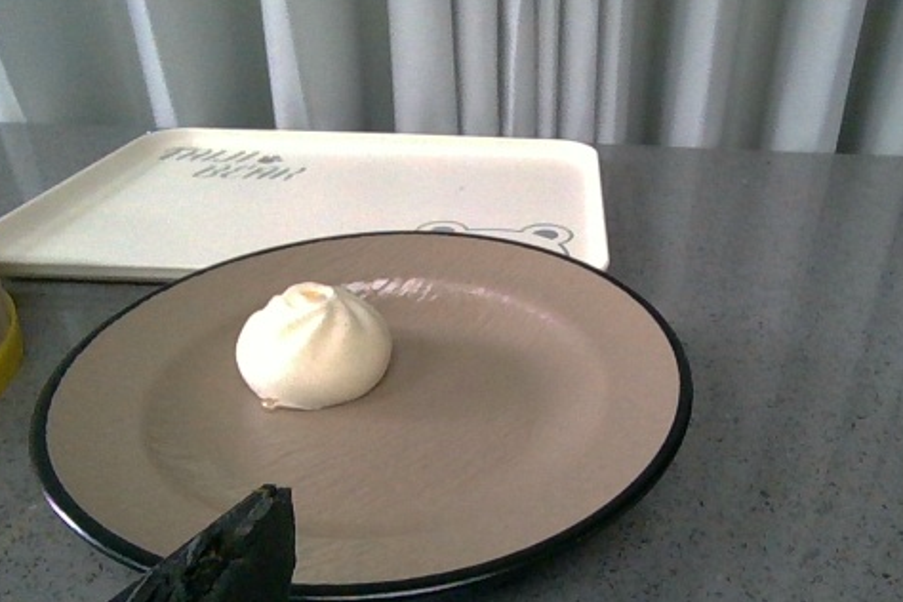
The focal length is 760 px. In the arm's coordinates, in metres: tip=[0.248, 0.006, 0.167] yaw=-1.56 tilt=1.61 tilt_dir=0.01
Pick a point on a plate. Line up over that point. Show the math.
Plate: pixel (526, 414)
Spot straight below the gripper: below the image
Error right in the image: about -0.009 m
Error up in the image: about 0.166 m
Image right, in the arm's axes = (cos(yaw), sin(yaw)) = (cos(-1.56), sin(-1.56)) = (0.011, -1.000)
Image up, in the arm's axes = (-sin(yaw), cos(yaw)) = (1.000, 0.011)
Move = error right * image right + error up * image up = -0.009 * (0.011, -1.000) + 0.166 * (1.000, 0.011) = (0.166, 0.011) m
Target = tip + move = (0.248, 0.006) + (0.166, 0.011) = (0.414, 0.017) m
Distance to move = sqrt(0.166^2 + 0.011^2) = 0.166 m
Lined up already (within 0.02 m)? 0.166 >= 0.02, so no
